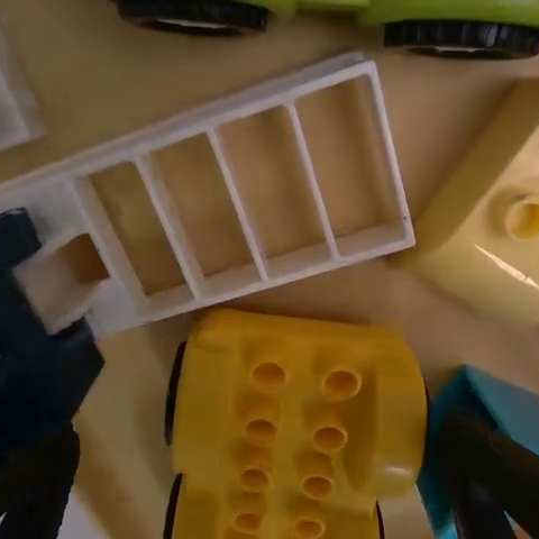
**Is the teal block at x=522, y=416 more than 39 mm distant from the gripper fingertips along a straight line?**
Yes.

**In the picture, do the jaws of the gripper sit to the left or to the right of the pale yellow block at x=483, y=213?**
Left.

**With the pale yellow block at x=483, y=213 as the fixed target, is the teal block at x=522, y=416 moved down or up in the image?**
Up.

